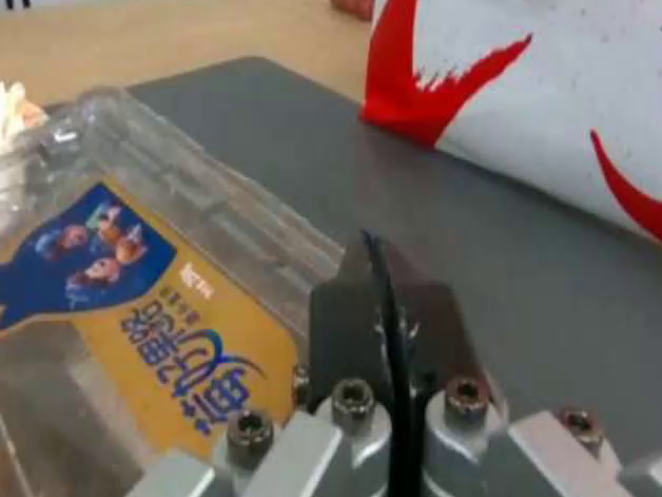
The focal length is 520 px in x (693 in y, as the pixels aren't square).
Prompt: Which one is deeper in the image, the spot at column 296, row 88 or the spot at column 573, row 3?
Response: The spot at column 296, row 88

Prompt: What is the depth value of the spot at column 427, row 382?
Response: 10.1 centimetres

Prompt: depth of the spot at column 422, row 425
Response: 9.7 centimetres

Prompt: Please verify whether the lens is less than 11 centimetres from the spot at column 568, row 186.
Response: Nope

Prompt: What is the direct line distance between the spot at column 582, row 397 and the spot at column 296, row 88?
Response: 29.4 centimetres

Prompt: Now find how far the spot at column 568, row 186 is from the spot at column 422, row 425.
Response: 21.6 centimetres

Prompt: So how far away from us is the spot at column 221, row 117 in this picture?
Response: 36.1 centimetres

